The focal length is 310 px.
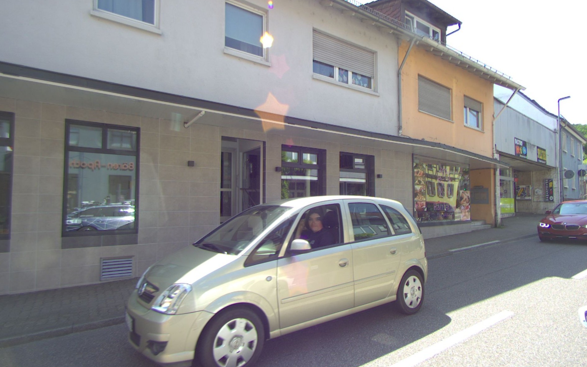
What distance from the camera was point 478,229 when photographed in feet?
41.6

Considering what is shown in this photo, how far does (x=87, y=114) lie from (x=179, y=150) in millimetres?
1673

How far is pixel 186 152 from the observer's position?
21.2 ft

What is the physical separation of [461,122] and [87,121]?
1330 cm

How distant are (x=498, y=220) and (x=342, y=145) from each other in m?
12.3

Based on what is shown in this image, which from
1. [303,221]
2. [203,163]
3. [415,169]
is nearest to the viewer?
[303,221]

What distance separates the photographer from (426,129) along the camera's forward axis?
37.4 ft

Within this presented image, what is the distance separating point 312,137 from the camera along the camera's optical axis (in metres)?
8.25

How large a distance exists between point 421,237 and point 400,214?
46cm

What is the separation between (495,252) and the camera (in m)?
8.75

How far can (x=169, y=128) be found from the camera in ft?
20.8

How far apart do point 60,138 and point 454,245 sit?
33.6 feet

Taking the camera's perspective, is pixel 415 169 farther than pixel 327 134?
Yes

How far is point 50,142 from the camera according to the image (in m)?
5.26

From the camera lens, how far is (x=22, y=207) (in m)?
5.04

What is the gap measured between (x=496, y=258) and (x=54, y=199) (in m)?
9.69

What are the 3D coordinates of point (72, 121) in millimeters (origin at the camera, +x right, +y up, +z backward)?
(-3990, 1082, -5592)

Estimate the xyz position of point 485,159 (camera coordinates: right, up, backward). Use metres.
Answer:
(7.75, 0.94, -12.33)

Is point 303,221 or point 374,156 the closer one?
point 303,221

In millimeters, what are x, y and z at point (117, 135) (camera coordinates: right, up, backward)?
(-4770, 1260, -8401)

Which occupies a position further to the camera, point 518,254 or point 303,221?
point 518,254

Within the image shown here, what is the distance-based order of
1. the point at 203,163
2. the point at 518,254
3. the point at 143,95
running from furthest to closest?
the point at 518,254 > the point at 203,163 > the point at 143,95

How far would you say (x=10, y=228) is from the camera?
4.95 metres
